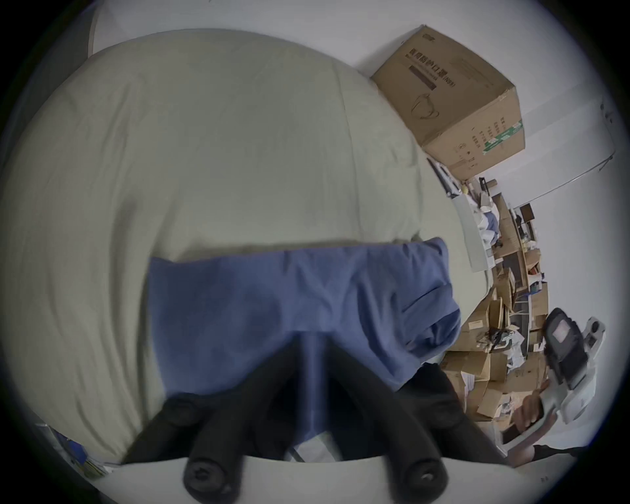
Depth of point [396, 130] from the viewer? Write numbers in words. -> Eighteen inches.
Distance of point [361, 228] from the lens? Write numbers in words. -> Ten inches.
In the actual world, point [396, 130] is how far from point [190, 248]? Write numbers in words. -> Twenty-four inches.
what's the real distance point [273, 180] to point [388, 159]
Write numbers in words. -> Eleven inches.
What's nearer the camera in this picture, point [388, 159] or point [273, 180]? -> Point [273, 180].
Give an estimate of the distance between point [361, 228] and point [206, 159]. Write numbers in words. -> Eight inches.
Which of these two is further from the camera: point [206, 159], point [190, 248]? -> Point [206, 159].
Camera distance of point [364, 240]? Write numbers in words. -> Ten inches.
